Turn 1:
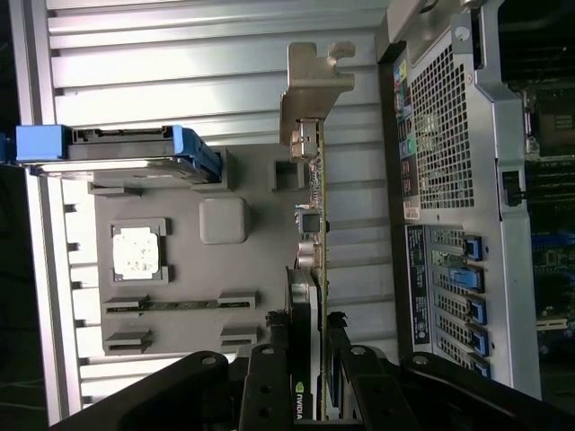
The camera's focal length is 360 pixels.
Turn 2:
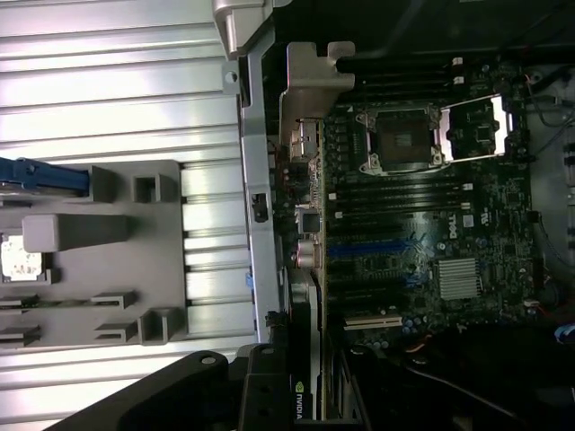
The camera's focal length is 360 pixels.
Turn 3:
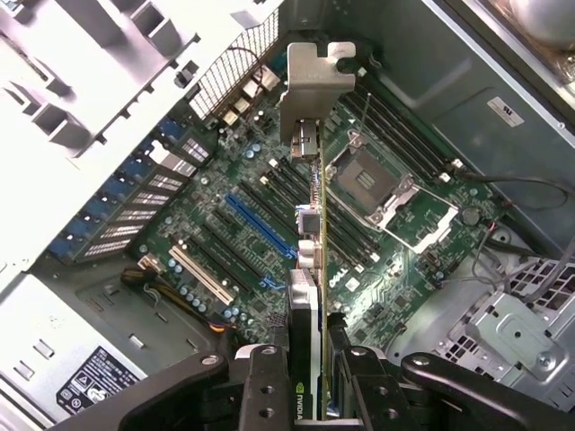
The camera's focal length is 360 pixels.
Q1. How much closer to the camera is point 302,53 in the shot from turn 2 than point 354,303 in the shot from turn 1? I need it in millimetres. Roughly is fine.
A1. 232 millimetres

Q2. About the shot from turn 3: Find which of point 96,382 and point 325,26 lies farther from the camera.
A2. Point 325,26

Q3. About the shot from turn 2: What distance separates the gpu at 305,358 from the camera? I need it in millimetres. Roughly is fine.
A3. 139 millimetres

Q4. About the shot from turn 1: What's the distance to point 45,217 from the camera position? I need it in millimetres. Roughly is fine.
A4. 359 millimetres

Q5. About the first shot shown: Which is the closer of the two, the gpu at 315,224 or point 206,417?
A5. Point 206,417

